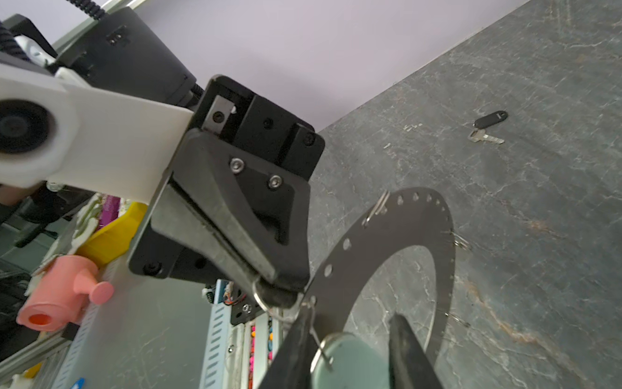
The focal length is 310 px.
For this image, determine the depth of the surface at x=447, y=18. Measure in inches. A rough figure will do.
I'd estimate 25 inches.
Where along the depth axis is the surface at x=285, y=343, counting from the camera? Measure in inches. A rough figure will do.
The depth is 4 inches.
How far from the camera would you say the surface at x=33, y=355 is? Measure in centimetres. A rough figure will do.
Around 80 centimetres.
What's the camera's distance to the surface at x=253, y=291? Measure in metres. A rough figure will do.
It's 0.11 metres away.
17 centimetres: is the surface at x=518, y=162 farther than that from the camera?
yep
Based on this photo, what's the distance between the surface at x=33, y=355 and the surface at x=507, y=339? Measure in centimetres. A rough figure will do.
Approximately 94 centimetres.
